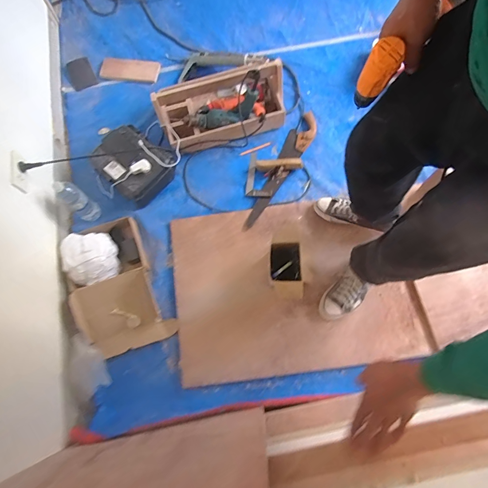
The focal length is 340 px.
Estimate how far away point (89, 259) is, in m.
1.18
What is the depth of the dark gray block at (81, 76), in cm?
155.4
